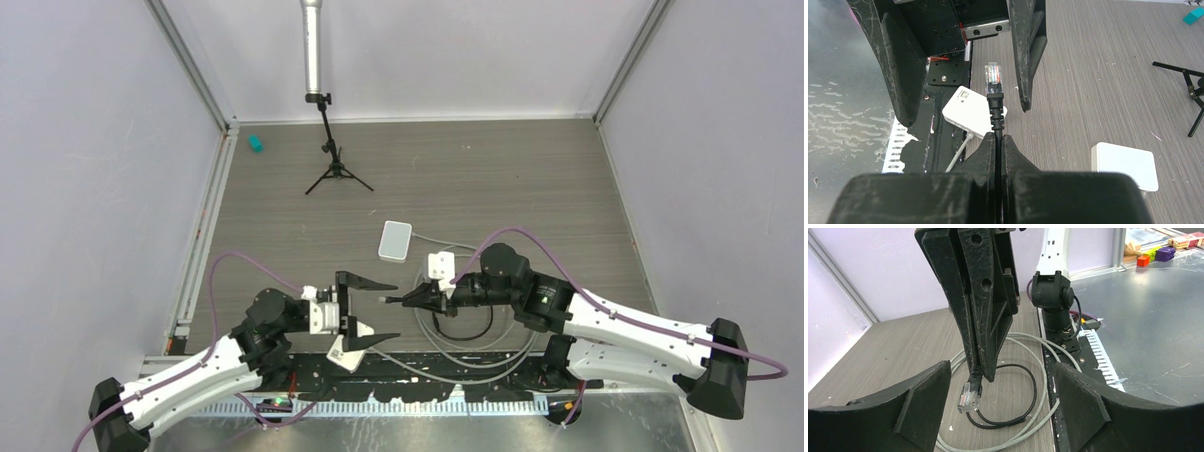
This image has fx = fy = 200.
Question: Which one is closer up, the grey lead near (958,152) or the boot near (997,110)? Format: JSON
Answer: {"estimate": "boot"}

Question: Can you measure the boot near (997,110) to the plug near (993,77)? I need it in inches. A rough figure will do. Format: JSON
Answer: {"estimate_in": 1}

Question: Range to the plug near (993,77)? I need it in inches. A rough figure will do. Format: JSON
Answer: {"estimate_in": 5}

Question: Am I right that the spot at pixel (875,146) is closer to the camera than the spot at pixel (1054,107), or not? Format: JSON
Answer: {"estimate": true}

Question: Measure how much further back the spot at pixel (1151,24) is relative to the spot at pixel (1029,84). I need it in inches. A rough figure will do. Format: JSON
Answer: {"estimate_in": 17}

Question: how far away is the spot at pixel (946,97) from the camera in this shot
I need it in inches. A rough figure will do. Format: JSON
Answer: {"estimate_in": 16}

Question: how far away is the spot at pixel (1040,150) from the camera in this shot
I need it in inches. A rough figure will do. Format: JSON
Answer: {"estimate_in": 14}

